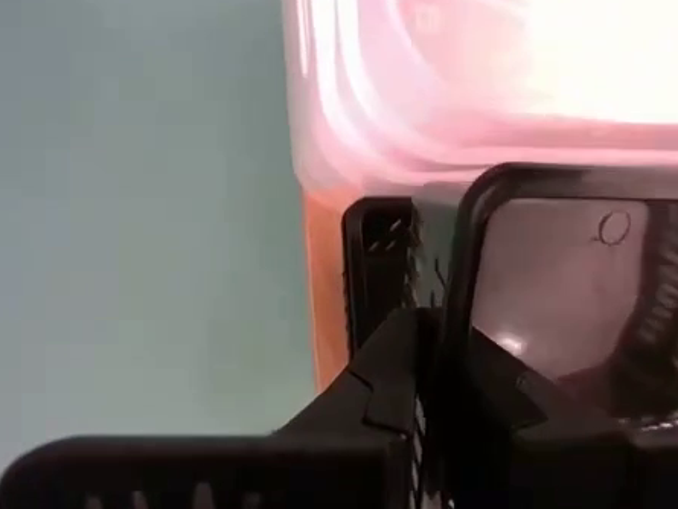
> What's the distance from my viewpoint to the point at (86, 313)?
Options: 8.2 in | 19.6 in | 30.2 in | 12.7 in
12.7 in
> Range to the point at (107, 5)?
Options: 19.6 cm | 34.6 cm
34.6 cm
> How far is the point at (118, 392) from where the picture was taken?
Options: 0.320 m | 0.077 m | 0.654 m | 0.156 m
0.320 m
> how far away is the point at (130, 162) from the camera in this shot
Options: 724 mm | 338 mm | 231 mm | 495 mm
338 mm
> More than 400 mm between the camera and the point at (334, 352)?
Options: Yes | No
No
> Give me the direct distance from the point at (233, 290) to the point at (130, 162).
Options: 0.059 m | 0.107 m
0.107 m
